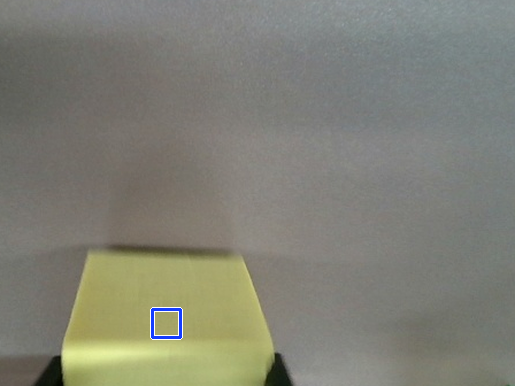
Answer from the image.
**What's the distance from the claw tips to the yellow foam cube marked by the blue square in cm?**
3.5 cm

